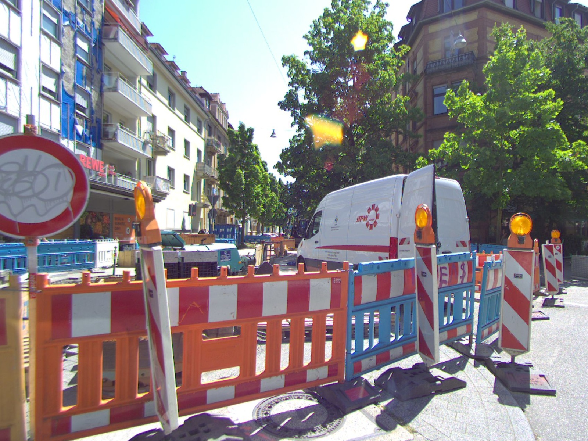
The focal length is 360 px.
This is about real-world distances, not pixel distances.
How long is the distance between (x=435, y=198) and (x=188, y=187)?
3342 cm

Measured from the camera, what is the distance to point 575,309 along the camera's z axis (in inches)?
270

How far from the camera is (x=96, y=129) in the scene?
2089cm

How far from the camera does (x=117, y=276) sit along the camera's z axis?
12328mm

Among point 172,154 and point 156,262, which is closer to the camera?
point 156,262

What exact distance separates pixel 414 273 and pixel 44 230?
3.30 m

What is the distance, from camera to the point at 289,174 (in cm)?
2860

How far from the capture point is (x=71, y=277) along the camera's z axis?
12.1 metres

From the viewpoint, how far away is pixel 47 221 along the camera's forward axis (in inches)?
85.5

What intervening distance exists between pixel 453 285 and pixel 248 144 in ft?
122

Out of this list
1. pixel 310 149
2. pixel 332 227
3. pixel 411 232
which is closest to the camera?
pixel 411 232

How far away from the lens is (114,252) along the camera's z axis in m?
12.7

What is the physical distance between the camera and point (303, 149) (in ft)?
84.6

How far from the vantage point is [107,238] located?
2.58 metres

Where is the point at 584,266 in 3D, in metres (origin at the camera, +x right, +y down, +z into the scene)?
(10.15, 1.54, 12.25)

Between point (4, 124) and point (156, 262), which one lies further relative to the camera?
point (4, 124)

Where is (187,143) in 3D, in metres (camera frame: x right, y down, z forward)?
(-10.78, -7.57, 37.39)

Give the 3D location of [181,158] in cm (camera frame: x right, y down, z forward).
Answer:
(-1085, -581, 3569)

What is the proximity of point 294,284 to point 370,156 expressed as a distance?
12914mm

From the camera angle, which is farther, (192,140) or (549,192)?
(192,140)

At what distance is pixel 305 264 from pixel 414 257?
5.44 m

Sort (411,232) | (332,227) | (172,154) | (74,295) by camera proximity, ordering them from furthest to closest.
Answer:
1. (172,154)
2. (74,295)
3. (332,227)
4. (411,232)

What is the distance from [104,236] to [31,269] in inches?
462
